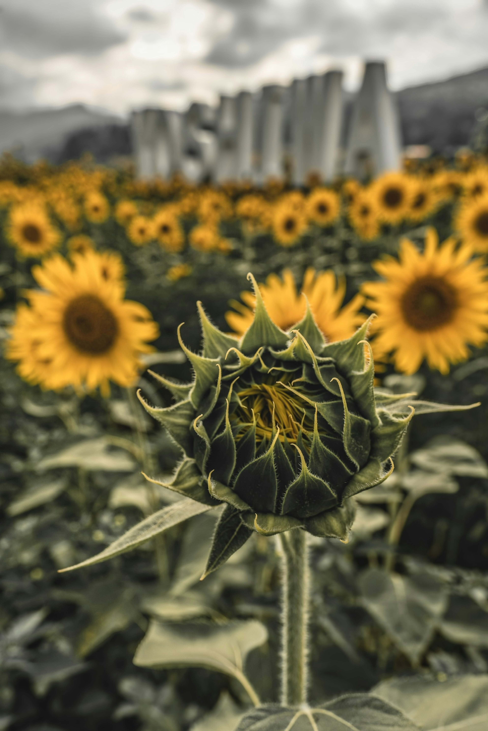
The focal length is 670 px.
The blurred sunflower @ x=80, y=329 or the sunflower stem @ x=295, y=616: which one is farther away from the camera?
The farther one is the blurred sunflower.
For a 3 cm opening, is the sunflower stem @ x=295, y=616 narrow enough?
Yes.
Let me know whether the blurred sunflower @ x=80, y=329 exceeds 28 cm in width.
No.
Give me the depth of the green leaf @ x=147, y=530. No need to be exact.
24 cm, roughly.
